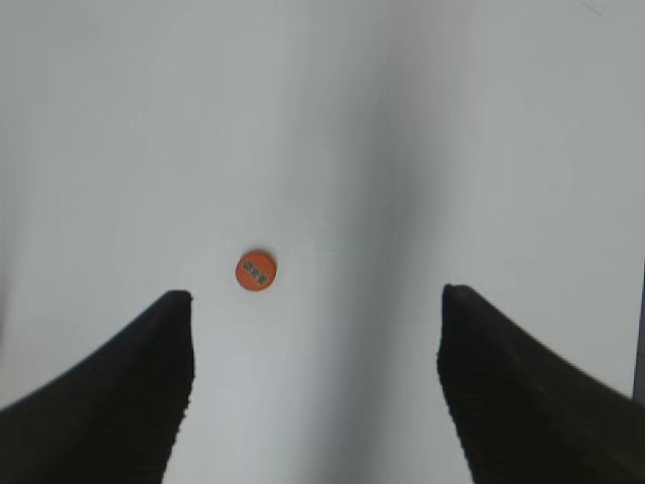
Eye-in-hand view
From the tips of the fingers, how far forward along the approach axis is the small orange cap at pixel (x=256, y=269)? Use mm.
211

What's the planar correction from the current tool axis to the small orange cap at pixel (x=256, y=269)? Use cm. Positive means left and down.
4.2, 10.4

